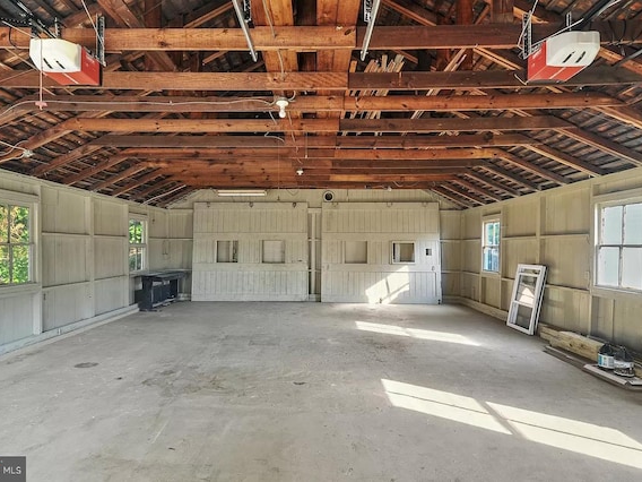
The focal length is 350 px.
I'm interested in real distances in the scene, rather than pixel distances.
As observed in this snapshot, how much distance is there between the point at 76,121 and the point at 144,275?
502 cm

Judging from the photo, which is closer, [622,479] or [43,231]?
[622,479]

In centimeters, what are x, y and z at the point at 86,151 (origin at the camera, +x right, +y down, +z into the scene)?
(-382, -146, 553)

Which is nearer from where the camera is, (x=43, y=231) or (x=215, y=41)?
(x=215, y=41)

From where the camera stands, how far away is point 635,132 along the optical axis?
4445mm

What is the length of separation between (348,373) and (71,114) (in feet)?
16.8

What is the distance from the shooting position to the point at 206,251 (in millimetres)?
10382

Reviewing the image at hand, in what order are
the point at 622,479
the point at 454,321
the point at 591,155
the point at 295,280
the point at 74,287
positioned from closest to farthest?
the point at 622,479
the point at 591,155
the point at 74,287
the point at 454,321
the point at 295,280

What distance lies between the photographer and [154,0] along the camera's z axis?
10.6 feet

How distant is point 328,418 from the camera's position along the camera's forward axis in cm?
330

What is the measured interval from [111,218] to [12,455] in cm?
625

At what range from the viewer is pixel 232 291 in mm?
10377

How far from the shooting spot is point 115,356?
5004mm

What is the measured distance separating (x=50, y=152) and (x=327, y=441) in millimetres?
5940

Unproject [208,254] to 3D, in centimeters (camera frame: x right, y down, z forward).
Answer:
(-340, 39, 1039)

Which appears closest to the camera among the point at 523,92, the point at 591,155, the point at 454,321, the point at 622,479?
the point at 622,479

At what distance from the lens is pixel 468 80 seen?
3.55 metres

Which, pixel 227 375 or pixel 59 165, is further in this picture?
pixel 59 165

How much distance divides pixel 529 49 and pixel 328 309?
24.5ft

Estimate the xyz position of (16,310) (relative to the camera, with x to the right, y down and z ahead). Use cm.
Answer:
(-476, 108, 527)

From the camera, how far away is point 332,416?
3320 millimetres

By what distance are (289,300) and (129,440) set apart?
7.63 m

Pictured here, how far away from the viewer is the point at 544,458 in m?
2.76
